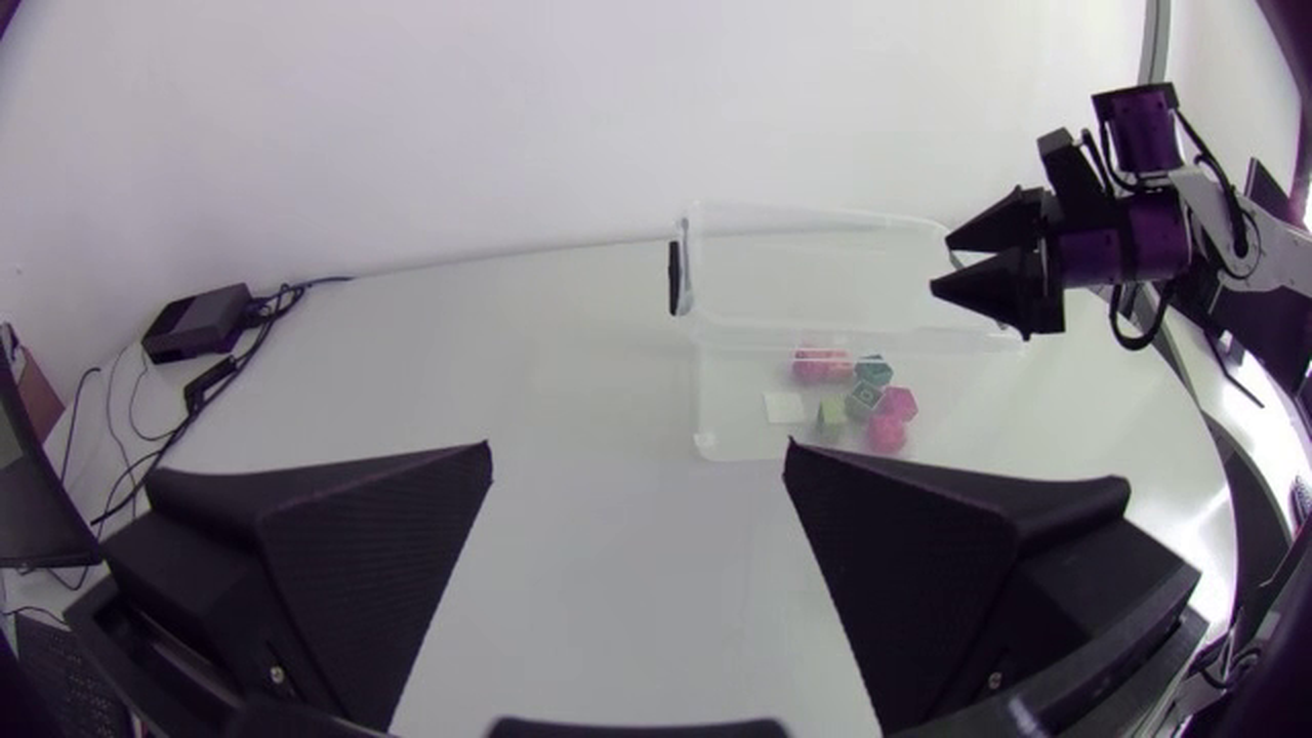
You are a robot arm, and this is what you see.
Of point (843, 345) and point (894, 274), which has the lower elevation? Point (894, 274).
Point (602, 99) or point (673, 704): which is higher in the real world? Point (602, 99).
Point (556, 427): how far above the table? 0.0 centimeters.
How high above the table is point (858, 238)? 15.3 centimeters.
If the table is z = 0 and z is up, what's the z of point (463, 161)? 15.6 centimeters.
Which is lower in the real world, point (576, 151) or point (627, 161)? Point (627, 161).
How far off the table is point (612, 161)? 13.0 centimeters.
